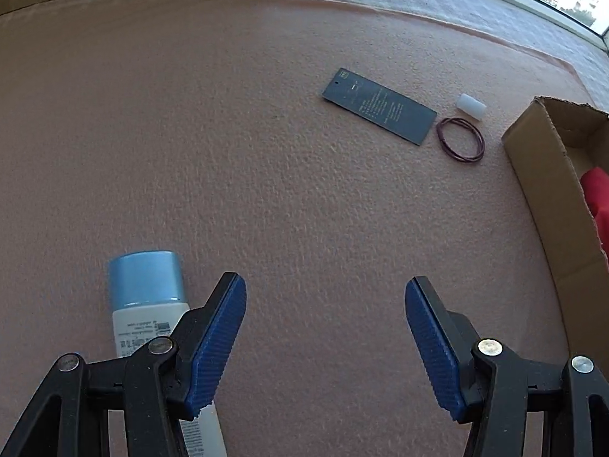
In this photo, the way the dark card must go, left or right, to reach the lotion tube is left.
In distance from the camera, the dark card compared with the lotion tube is farther.
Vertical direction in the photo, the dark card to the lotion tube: down.
